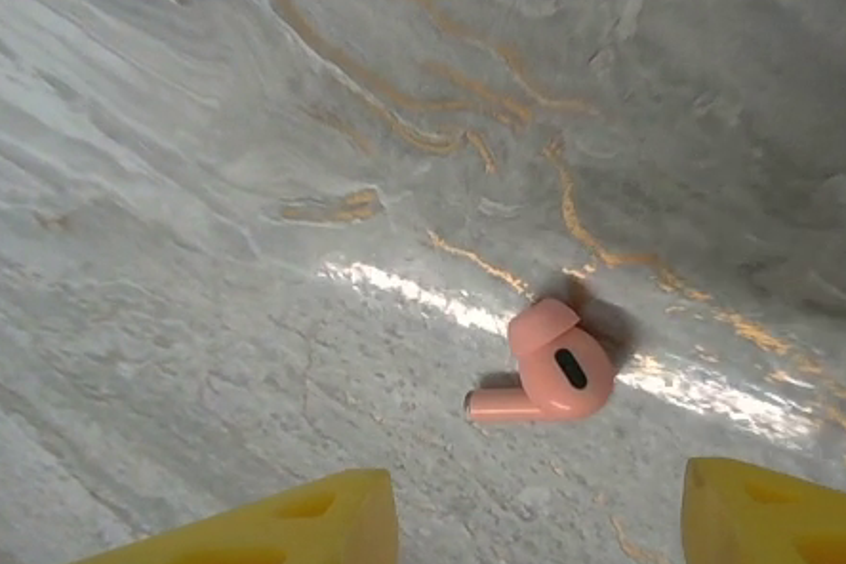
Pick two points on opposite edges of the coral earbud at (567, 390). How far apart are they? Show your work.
Actual size ≈ 1.7 cm
Edges: (515, 359), (600, 409)
Apparent size = √((600 − 515)² + (409 − 359)²) = 99 px
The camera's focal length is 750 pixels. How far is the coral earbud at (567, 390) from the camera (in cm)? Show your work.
Distance from the camera = focal length × actual size / apparent size = 750 × 1.7 / 99 = 12.9 cm
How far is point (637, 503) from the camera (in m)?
0.139
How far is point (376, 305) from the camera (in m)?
0.150
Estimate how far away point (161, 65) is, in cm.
15.5
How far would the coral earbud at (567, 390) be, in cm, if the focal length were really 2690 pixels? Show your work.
Distance from the camera = focal length × actual size / apparent size = 2690 × 1.7 / 99 = 46.2 cm
